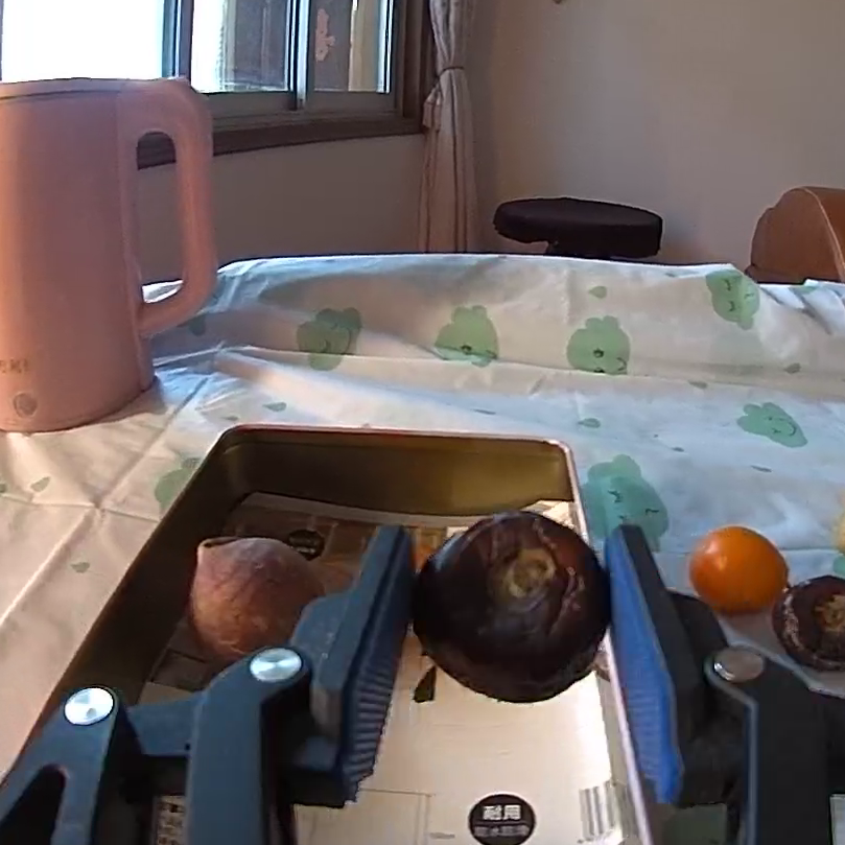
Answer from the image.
If things can only be pushed leftward in the camera's view, which of the pink kettle or the dark round fruit at (512, 599) should be pushed to widen the gap between them?
Answer: the pink kettle
When painting this scene from back to front, would the dark round fruit at (512, 599) be painted before the pink kettle?
Answer: no
If a detector's box slid from the dark round fruit at (512, 599) onto the pink kettle by mistake, did it slide left or right?
Answer: left
Starting at the camera, which would the arm touch after the shorter straight move, the dark round fruit at (512, 599) or the pink kettle?
Answer: the dark round fruit
Scrolling through this picture from its upper end, which of the pink kettle or the dark round fruit at (512, 599) do you come across first?
Answer: the pink kettle
Measuring distance in pixels from the image's bottom edge, which of the dark round fruit at (512, 599) or the pink kettle is farther?
Answer: the pink kettle
